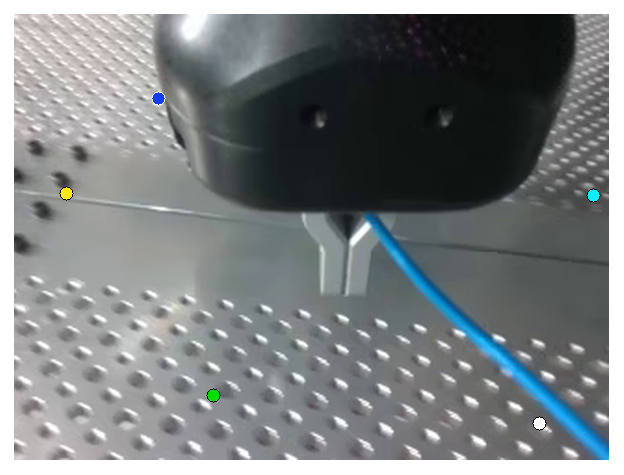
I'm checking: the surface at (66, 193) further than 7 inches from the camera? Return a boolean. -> True
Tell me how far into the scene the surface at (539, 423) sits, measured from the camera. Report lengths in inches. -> 10.0 inches.
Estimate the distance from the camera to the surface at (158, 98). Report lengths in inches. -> 17.5 inches.
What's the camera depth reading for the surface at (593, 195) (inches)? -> 15.6 inches.
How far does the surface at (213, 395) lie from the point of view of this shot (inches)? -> 9.9 inches.
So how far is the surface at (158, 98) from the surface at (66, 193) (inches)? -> 5.1 inches.
